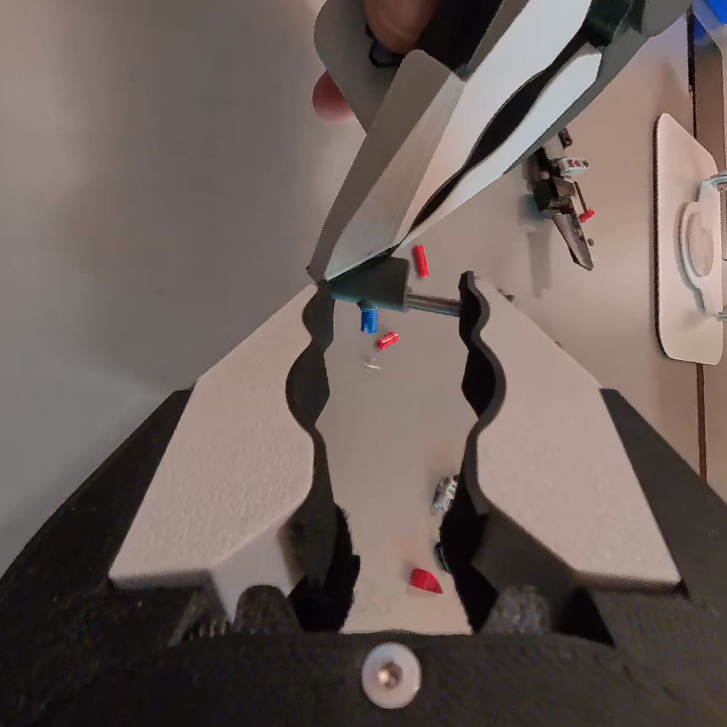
Determine the additional camera distance of the small grey connector at (x=378, y=285) over the point at (x=264, y=698). Report lengths in cm. Return JSON. -> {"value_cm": 8.5}
Now find how far the small grey connector at (x=378, y=285) is from the point at (x=547, y=225). Report lengths in cm. Return JSON. -> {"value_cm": 22.5}
Tell me how far into the scene the point at (x=359, y=133) sits, measured from the camera. Report lengths in cm. Return JSON. -> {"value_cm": 22.2}
Measure how far the point at (x=392, y=198) and the point at (x=264, y=698) are from each other. Report lengths in cm. Return JSON. -> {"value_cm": 10.2}
If you measured straight from the point at (x=433, y=573) to the point at (x=117, y=550) with a ruler, what would you get? Report lengths in cm. Return JSON. -> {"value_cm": 20.9}
Which is closer to the camera if you compare the point at (x=117, y=550) and the point at (x=433, y=573)? Return JSON. -> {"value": "point at (x=117, y=550)"}
